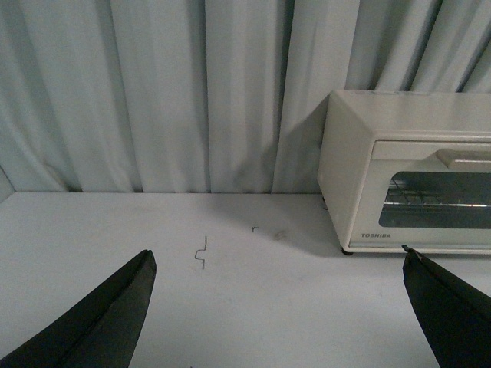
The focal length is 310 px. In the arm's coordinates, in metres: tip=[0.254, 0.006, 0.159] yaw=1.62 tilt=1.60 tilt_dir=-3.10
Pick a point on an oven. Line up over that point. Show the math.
Oven: pixel (406, 169)
Where the gripper would land: below the image
Error right in the image ≈ 0.187 m
Error up in the image ≈ 0.248 m
Image right, in the arm's axes = (cos(yaw), sin(yaw)) = (cos(1.62), sin(1.62)) = (-0.049, 0.999)
Image up, in the arm's axes = (-sin(yaw), cos(yaw)) = (-0.999, -0.049)
Move = error right * image right + error up * image up = 0.187 * (-0.049, 0.999) + 0.248 * (-0.999, -0.049) = (-0.257, 0.175) m
New position = tip + move = (0.254, 0.006) + (-0.257, 0.175) = (-0.003, 0.181) m
Distance to move = sqrt((-0.257)^2 + 0.175^2) = 0.311 m
Lined up already (within 0.02 m)? 0.311 >= 0.02, so no
